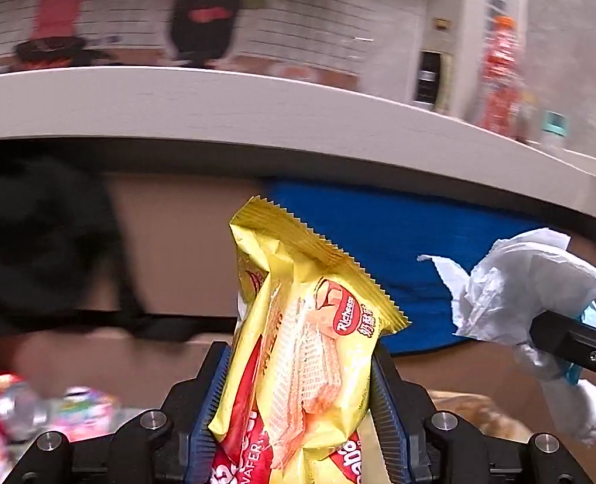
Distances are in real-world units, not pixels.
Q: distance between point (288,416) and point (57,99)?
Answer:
25.8 cm.
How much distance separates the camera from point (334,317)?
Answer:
11.2 cm.
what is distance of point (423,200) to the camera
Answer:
32.2 cm.
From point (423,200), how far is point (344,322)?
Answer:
24.2 cm.
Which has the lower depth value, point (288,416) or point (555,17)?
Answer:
Point (288,416).
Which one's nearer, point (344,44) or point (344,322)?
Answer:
Point (344,322).
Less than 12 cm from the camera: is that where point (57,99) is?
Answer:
No.
